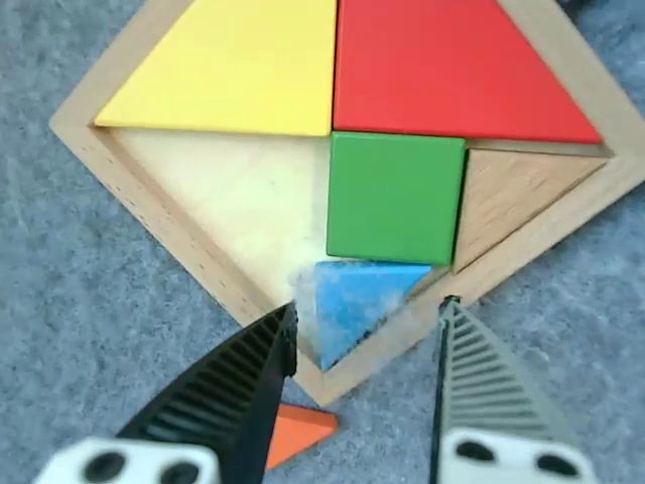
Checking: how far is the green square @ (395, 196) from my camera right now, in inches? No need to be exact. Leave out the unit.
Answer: 5
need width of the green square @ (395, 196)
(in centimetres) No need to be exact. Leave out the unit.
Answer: 4
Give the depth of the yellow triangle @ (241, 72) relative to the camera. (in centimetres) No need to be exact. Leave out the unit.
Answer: 12
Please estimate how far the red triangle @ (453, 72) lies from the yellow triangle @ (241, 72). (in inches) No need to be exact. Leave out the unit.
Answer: 2
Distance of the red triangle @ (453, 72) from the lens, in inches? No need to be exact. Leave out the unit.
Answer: 4
